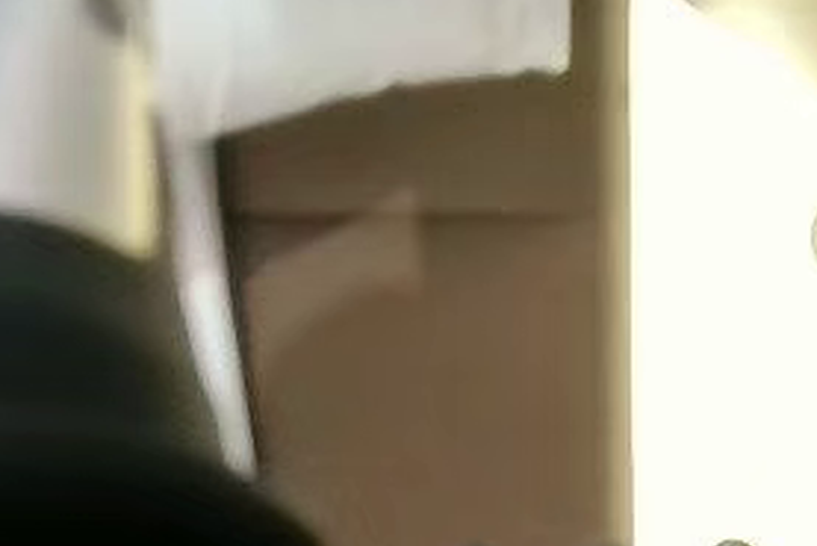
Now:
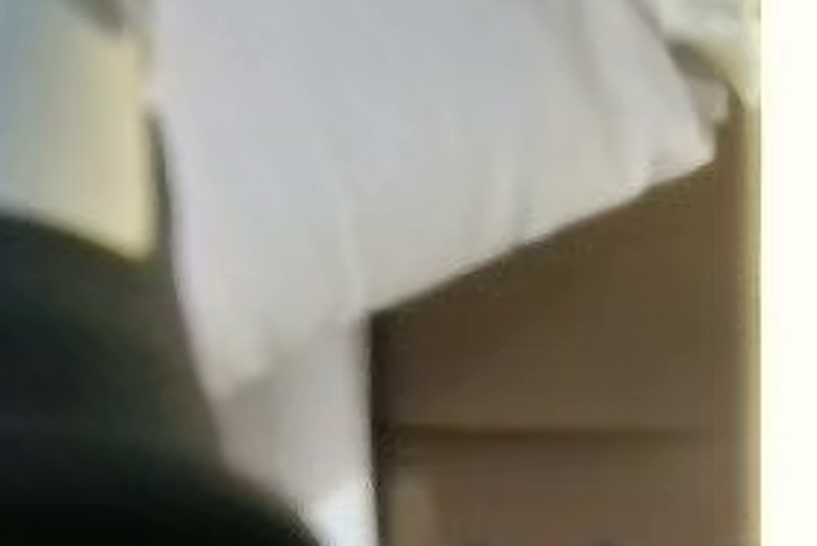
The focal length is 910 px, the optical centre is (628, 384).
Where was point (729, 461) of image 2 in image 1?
[592, 249]
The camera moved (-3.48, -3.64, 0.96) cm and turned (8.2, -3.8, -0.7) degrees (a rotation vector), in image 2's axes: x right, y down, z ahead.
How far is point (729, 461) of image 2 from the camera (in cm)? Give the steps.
Match in image 1: (592, 249)
Lens distortion: small
Corrected for the turn = (592, 249) rotated by (-8.2, 3.8, 0.7) degrees = (653, 380)
Shift in y = 380 - 461 = -81 px
Pixels from centre = 380 - 384 = -4 px
Depth = (focal length * move down - pixels from centre * move ahead) / shift = (910 * (-3.64) - (-4) * 0.96) / (-81) = (-3312.4 - (-3.84)) / (-81) = -3308.56 / (-81) = 40.8 cm
